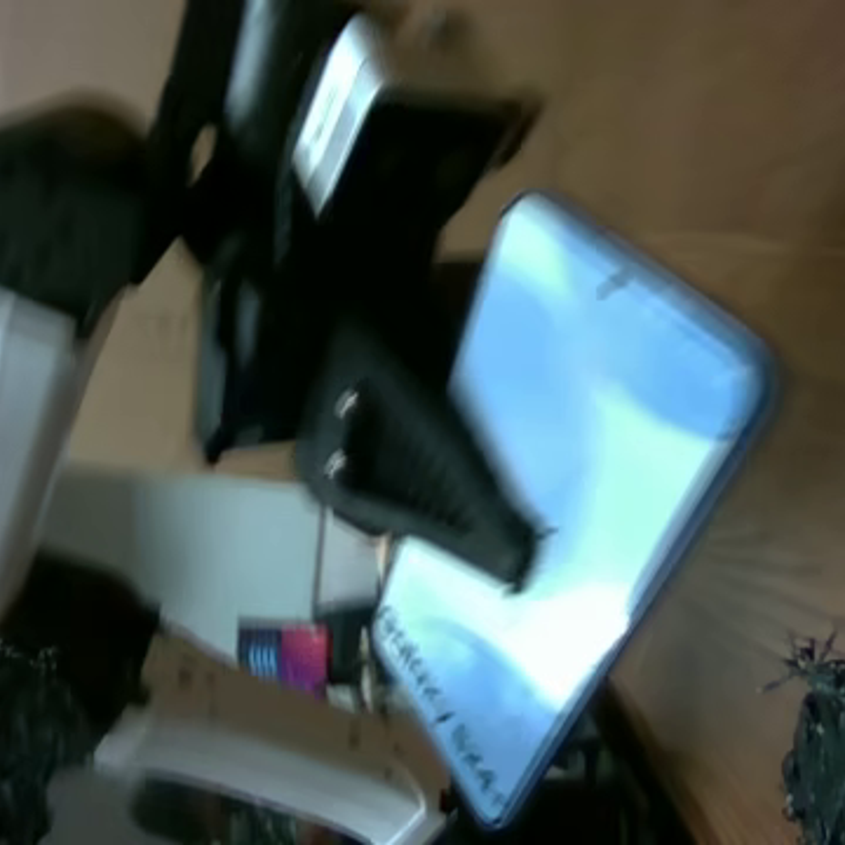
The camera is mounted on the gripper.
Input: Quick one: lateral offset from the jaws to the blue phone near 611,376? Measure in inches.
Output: Right by 1.3 in
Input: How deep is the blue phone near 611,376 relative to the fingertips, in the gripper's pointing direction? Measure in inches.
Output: 2.7 in
